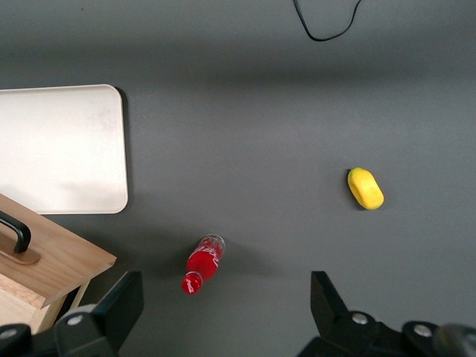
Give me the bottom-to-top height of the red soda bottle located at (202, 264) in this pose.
approximately 18.7 cm

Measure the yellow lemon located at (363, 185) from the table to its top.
approximately 5.3 cm

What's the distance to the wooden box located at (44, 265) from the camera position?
approximately 35.5 cm

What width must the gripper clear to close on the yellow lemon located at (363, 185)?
approximately 4.7 cm

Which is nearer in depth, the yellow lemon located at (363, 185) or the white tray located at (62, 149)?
the yellow lemon

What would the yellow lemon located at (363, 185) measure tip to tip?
approximately 8.4 cm

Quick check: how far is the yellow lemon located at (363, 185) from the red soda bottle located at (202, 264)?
approximately 31.9 cm

